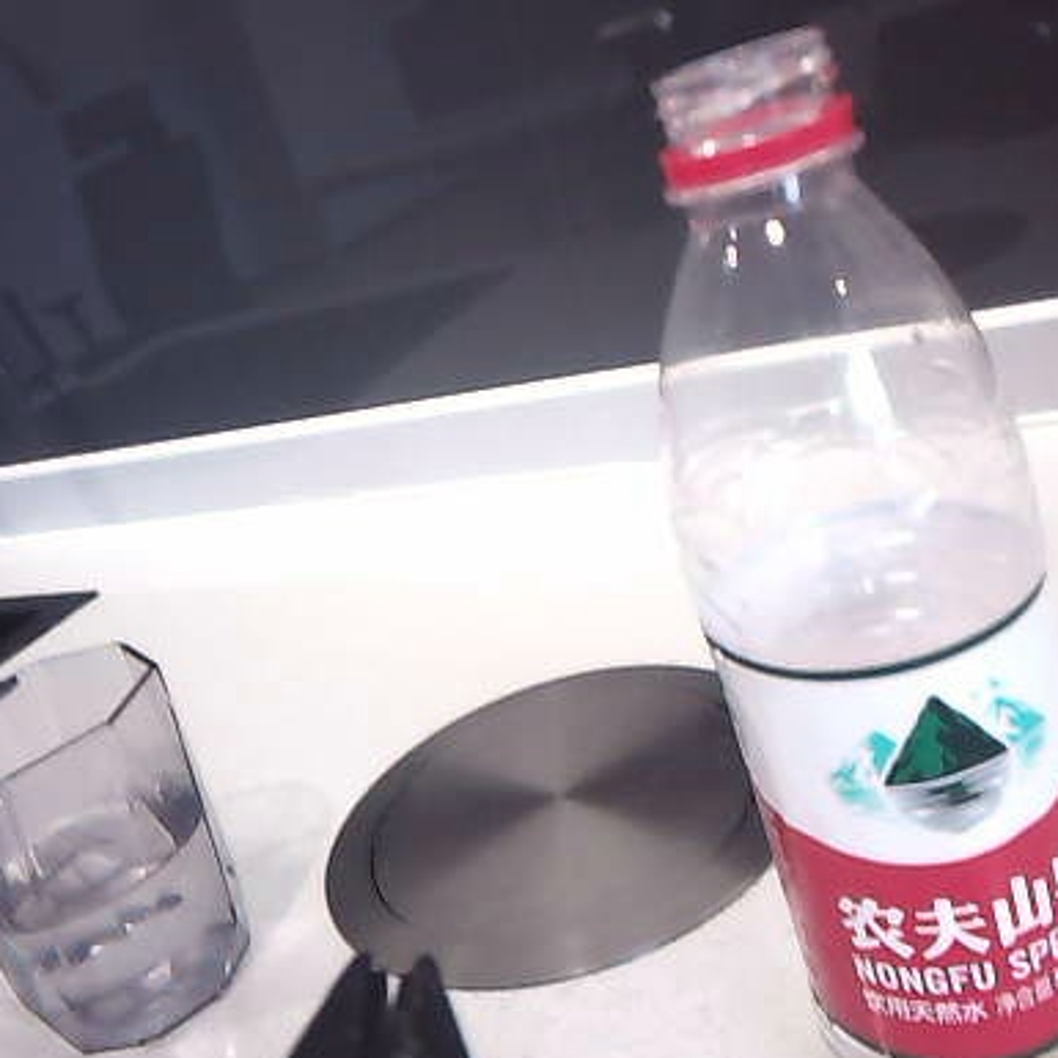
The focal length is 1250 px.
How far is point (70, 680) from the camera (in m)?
0.393
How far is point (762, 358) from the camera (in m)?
0.212
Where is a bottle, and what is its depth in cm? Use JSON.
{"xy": [850, 485], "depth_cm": 21.1}
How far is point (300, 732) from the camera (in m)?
0.538
